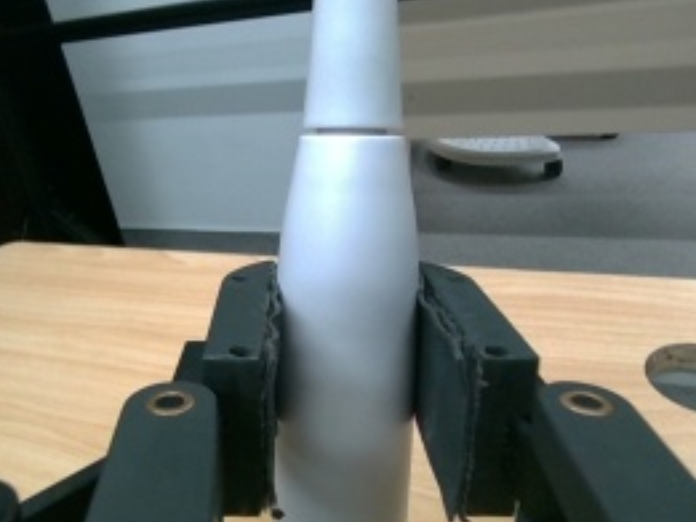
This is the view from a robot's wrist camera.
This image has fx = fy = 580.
What's the distance from my viewpoint to the toothbrush at x=345, y=286 (m)? A rough figure will do.
Answer: roughly 0.1 metres
How far into the scene is the spot at pixel x=564, y=254, counting from the camera (m)? A rough figure will do.
Answer: roughly 1.4 metres
How far would I have to move to get from the toothbrush at x=345, y=286 to the spot at pixel x=606, y=195 in a straight line (m)? A rough figure will do.
Answer: roughly 1.7 metres
